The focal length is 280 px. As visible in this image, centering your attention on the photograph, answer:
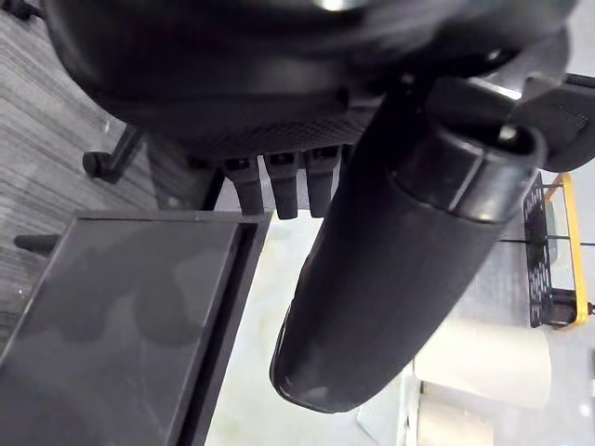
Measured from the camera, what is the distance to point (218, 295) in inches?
10.70

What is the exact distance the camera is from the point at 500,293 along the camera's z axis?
60.0 centimetres

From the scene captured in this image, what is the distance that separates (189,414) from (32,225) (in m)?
0.615

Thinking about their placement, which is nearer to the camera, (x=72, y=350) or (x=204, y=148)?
(x=204, y=148)

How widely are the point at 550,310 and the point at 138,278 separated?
2.080 ft

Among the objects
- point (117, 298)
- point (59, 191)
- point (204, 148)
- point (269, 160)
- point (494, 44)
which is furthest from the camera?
point (59, 191)

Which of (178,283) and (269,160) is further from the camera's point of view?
(178,283)

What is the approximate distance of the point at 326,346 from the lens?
2.41 inches

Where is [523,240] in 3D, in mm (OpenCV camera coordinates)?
(460, 14, 617)

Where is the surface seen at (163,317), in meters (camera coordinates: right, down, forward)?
(-0.147, 0.082, 0.279)

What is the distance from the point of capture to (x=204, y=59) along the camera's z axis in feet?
0.142

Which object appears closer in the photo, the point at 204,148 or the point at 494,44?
the point at 494,44

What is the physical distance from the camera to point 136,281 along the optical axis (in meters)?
0.312

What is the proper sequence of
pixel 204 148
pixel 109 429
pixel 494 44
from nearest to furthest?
pixel 494 44, pixel 204 148, pixel 109 429

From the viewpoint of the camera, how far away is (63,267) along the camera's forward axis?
366 millimetres

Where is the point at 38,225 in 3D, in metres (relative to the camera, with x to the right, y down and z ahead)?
(-0.574, -0.018, 0.588)

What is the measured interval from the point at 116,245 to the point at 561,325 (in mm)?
700

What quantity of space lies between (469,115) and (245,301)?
24.7cm

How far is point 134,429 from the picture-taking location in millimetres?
235

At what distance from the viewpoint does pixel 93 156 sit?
26.10 inches

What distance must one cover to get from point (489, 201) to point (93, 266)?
1.400ft

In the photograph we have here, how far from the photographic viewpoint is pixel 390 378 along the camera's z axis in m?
0.068

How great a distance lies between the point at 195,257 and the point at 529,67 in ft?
1.004
